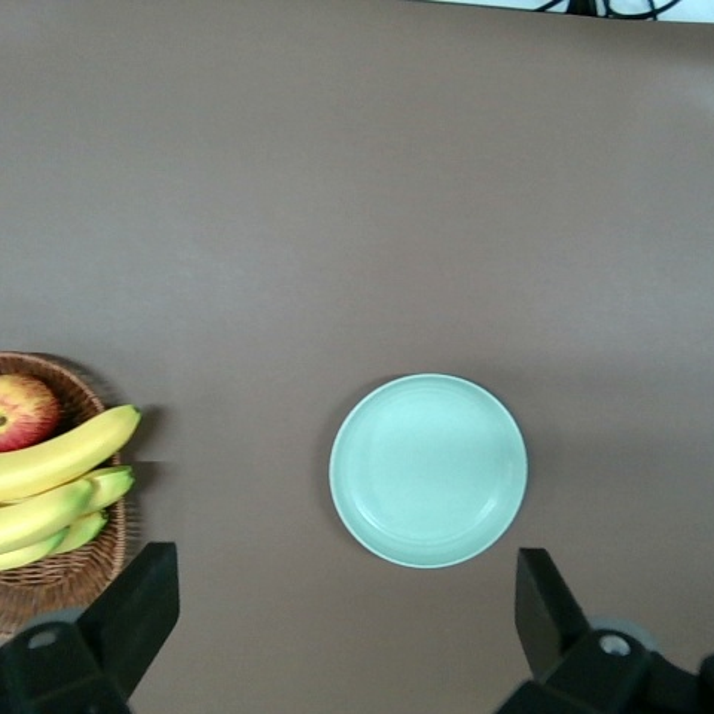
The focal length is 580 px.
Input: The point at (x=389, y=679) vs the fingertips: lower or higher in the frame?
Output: The point at (x=389, y=679) is lower in the frame.
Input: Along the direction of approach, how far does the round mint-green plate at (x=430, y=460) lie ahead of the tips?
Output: 42.8 cm or so.
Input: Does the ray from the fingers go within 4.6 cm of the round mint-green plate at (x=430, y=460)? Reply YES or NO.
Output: NO
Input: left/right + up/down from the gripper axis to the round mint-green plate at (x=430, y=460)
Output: Move 5.8 cm to the right and 7.6 cm down.
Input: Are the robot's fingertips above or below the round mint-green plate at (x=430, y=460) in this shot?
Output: The robot's fingertips appear below the round mint-green plate at (x=430, y=460) in the shot.
